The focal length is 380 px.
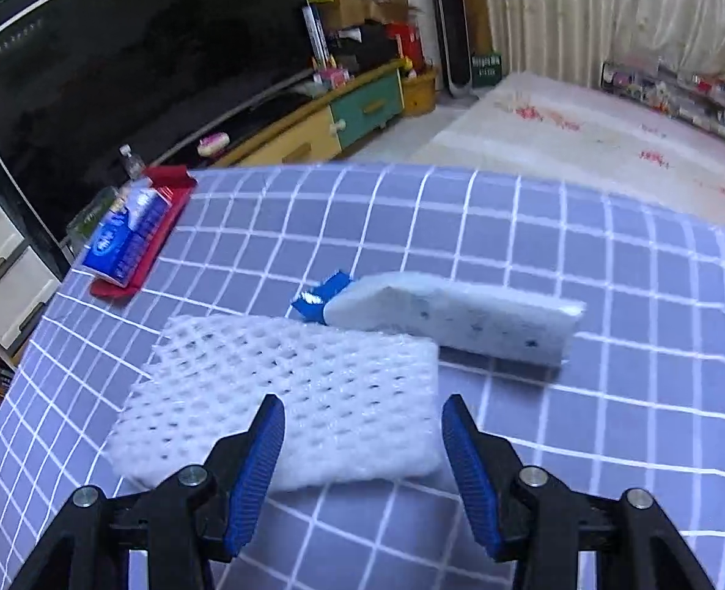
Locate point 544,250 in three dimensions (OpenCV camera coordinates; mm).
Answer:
(90, -23, 171)

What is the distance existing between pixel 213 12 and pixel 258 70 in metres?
0.356

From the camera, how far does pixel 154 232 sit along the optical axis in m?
0.256

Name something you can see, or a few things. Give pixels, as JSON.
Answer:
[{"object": "white foam mesh fruit sleeve", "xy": [293, 400]}]

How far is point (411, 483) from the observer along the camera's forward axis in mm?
130

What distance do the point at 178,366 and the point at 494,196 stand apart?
0.183 metres

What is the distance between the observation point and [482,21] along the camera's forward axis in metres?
1.814

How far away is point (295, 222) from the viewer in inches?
8.87

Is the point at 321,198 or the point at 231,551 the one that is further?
the point at 321,198

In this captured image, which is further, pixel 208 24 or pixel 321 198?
pixel 208 24

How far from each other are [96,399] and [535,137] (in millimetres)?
1538

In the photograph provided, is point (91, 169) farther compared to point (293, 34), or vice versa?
point (293, 34)

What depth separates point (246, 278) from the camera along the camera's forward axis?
21.8 centimetres

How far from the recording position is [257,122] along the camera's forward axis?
131.3 centimetres

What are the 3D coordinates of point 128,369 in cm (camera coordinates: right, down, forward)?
(-14.3, 4.4, 19.5)

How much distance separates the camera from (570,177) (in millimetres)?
1077

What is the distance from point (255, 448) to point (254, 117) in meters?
1.530

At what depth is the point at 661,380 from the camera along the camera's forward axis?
12.5 centimetres
